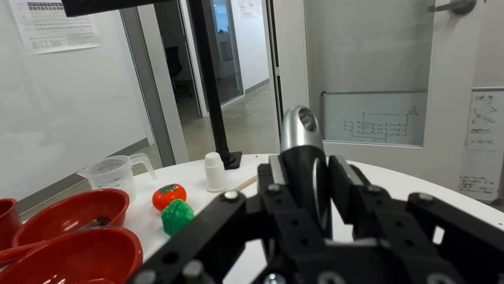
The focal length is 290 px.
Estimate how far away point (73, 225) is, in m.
0.507
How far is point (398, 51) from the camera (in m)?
1.497
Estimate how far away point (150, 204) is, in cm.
57.7
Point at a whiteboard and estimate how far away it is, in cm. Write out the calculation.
Position in the image: (368, 116)
Edges: (372, 142), (374, 92)
Size in pixels = sqrt((374 - 372)^2 + (142 - 92)^2) = 50 px
Actual size: about 31.4 cm
Distance from the camera = focal length * actual size / size in pixels = 290 * 31.4 / 50 = 182.1 cm
